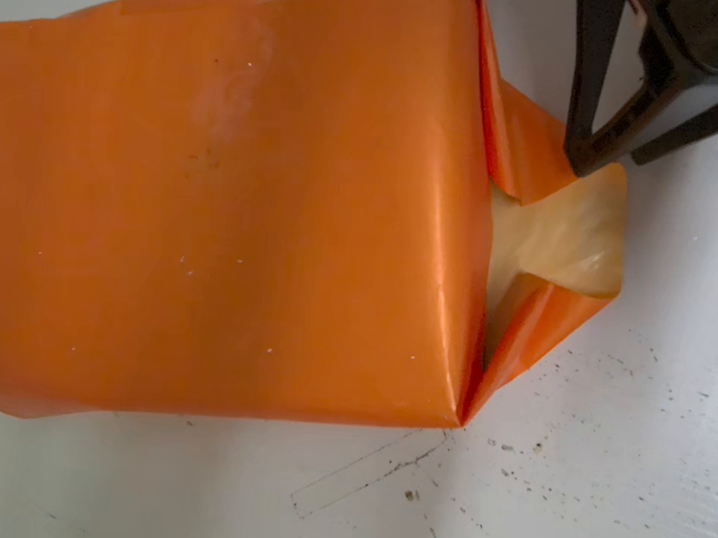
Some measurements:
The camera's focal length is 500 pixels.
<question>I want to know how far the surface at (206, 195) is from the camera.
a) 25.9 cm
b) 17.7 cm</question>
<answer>b) 17.7 cm</answer>
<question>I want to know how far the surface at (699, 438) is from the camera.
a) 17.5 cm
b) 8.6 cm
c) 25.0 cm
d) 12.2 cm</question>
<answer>a) 17.5 cm</answer>
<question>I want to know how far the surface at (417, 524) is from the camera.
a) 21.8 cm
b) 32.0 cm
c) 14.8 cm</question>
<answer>a) 21.8 cm</answer>
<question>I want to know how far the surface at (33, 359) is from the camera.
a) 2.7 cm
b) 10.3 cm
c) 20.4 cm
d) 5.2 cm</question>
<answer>c) 20.4 cm</answer>
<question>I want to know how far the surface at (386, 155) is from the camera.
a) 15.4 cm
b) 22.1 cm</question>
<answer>a) 15.4 cm</answer>
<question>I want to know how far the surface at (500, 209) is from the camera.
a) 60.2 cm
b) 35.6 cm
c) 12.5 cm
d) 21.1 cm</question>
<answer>d) 21.1 cm</answer>
